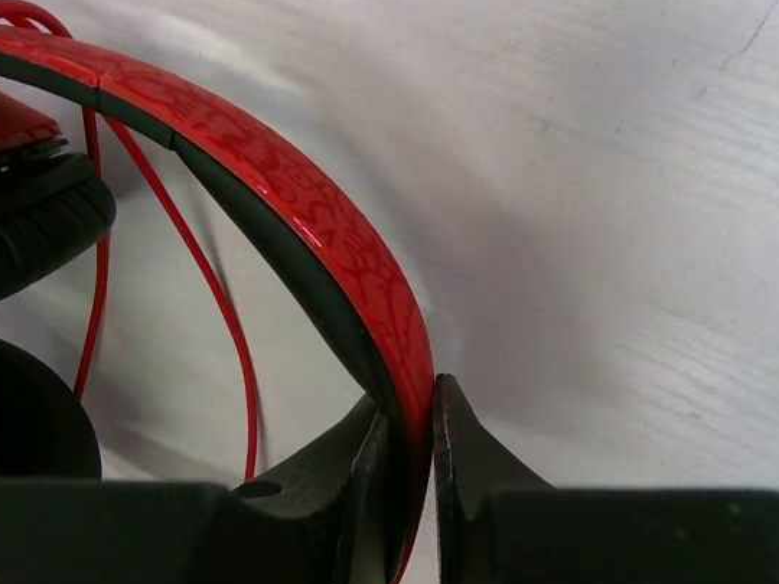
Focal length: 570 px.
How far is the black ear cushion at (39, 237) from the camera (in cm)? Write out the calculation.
Physical size ~ 1.4 cm
Edges: (25, 207), (54, 269)
Size in the image = sqrt((54 - 25)**2 + (269 - 207)**2) = 68 px
Depth = focal length * physical size / size in the image = 570 * 1.4 / 68 = 11.7 cm
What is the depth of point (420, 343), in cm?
12.0
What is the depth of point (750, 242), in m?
0.13
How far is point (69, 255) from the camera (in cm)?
13.1
